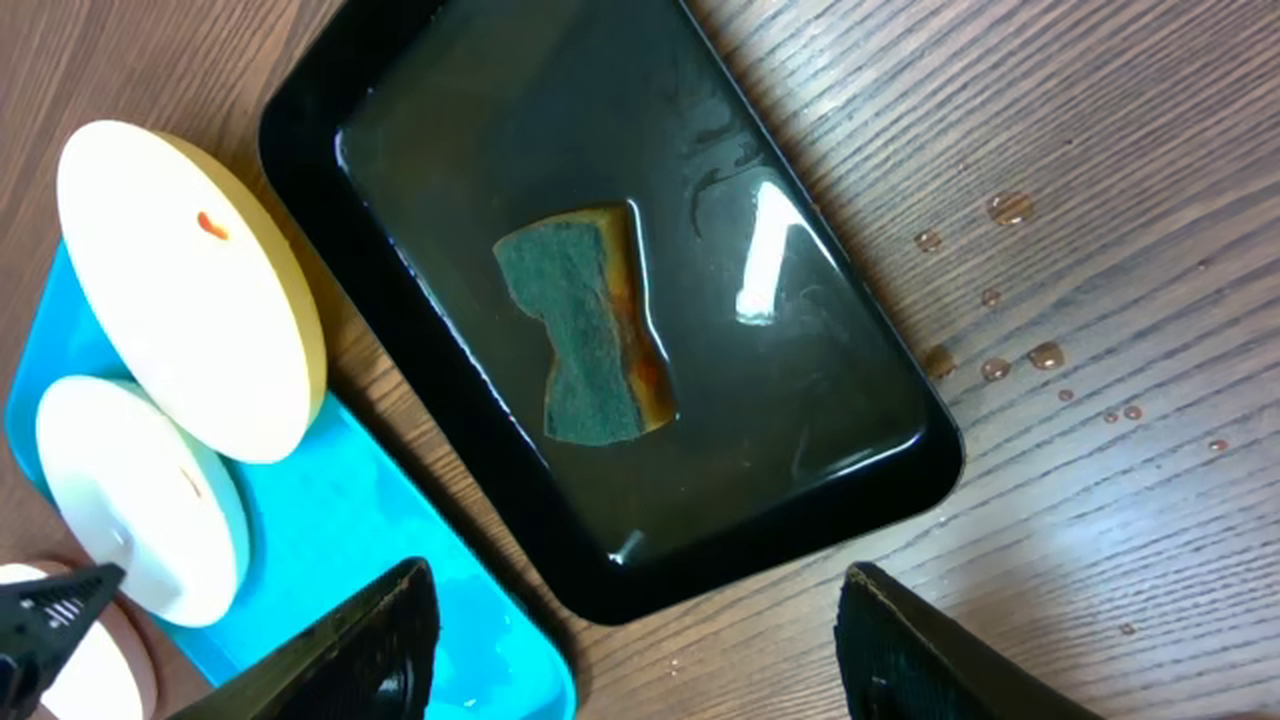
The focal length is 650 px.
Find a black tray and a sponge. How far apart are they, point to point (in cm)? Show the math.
Black tray: at (473, 117), depth ≈ 27.8 cm
Sponge: at (567, 259), depth ≈ 25.5 cm
Difference across the image ≈ 7.8 cm
Depth difference = 27.8 - 25.5 = 2.3 cm
Straight-line distance = √(difference across the image² + depth difference²) = √(7.8² + 2.3²) = 8.1 cm
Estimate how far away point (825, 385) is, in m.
0.258
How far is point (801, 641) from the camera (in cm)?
30.0
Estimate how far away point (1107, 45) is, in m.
0.196
